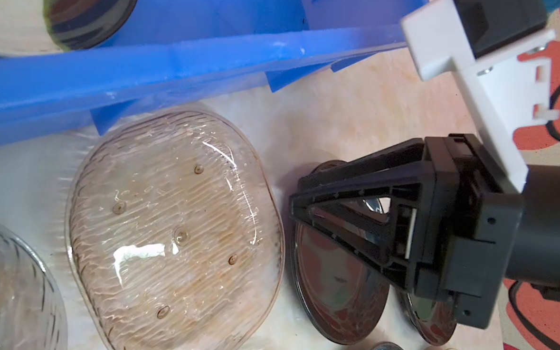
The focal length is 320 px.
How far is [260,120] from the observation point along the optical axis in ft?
0.896

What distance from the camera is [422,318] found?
0.396 m

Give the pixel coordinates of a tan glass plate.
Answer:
[175,245]

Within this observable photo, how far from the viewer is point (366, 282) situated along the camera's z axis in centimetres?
33.0

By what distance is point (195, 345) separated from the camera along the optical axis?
195 mm

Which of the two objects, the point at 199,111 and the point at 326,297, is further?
the point at 326,297

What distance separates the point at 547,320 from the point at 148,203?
28.95 inches

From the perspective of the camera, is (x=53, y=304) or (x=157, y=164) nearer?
(x=53, y=304)

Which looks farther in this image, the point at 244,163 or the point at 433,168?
the point at 244,163

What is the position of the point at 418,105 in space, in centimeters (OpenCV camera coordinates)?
(18.7, -9.1, 52.1)

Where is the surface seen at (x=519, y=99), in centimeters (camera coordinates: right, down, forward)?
(10.6, -3.2, 17.9)

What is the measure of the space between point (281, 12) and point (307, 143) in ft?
0.373

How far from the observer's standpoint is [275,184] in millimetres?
275

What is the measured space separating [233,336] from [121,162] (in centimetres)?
13.7

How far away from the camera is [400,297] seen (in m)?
0.398

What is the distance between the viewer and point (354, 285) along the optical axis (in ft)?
1.044

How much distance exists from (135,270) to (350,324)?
19.6 centimetres

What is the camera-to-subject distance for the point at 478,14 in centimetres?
16.3
